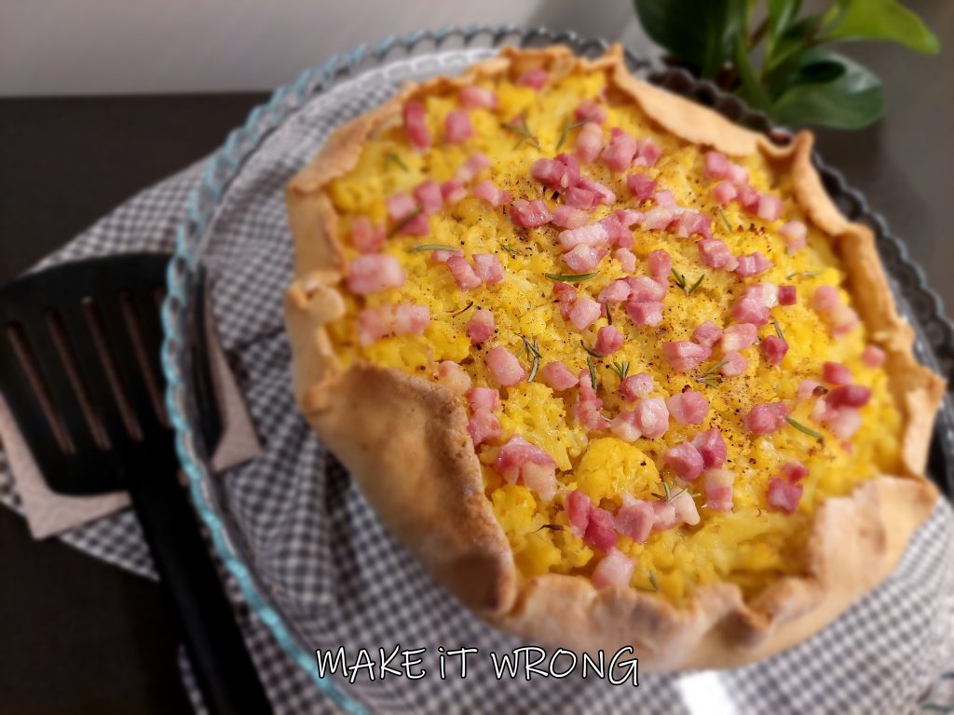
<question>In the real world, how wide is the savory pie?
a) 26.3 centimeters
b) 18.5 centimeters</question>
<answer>a</answer>
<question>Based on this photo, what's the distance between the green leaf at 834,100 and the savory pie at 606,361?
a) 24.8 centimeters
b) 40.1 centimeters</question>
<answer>a</answer>
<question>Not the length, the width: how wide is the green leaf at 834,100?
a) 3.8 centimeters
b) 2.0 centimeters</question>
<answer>a</answer>
